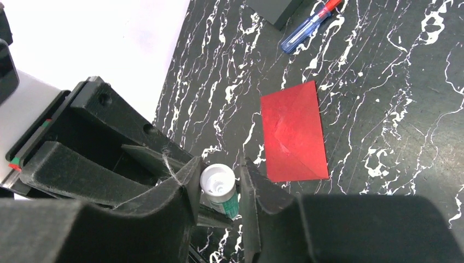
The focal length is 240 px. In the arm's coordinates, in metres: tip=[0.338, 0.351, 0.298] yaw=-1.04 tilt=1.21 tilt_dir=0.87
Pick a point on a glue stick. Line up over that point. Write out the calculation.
Glue stick: at (218, 176)
Spot straight below the gripper: (345, 174)
Gap right in the picture ≈ 0.008 m (measured parallel to the ground, though from here the point appears left of the landing spot)
Gap up in the picture ≈ -0.010 m
Picture right, in the arm's axes = (cos(yaw), sin(yaw)) = (cos(-1.04), sin(-1.04)) = (0.506, -0.862)
Picture up, in the arm's axes = (-sin(yaw), cos(yaw)) = (0.862, 0.506)
Move = gap right * picture right + gap up * picture up = 0.008 * (0.506, -0.862) + (-0.010) * (0.862, 0.506) = (-0.005, -0.012) m
Goal = tip + move = (0.338, 0.351) + (-0.005, -0.012) = (0.333, 0.339) m
Length of the move = sqrt((-0.005)^2 + (-0.012)^2) = 0.013 m
Lined up before moving (within 0.02 m)? 0.013 < 0.02, so yes
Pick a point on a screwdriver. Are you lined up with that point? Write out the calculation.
Screwdriver: at (311, 23)
Spot straight below the gripper: (345, 174)
Gap right in the picture ≈ -0.022 m
Gap up in the picture ≈ 0.255 m
Picture right, in the arm's axes = (cos(yaw), sin(yaw)) = (cos(-1.04), sin(-1.04)) = (0.506, -0.862)
Picture up, in the arm's axes = (-sin(yaw), cos(yaw)) = (0.862, 0.506)
Move = gap right * picture right + gap up * picture up = -0.022 * (0.506, -0.862) + 0.255 * (0.862, 0.506) = (0.209, 0.148) m
Goal = tip + move = (0.338, 0.351) + (0.209, 0.148) = (0.547, 0.499) m
Length of the move = sqrt(0.209^2 + 0.148^2) = 0.256 m
Lined up (within 0.02 m)? 0.256 >= 0.02, so no
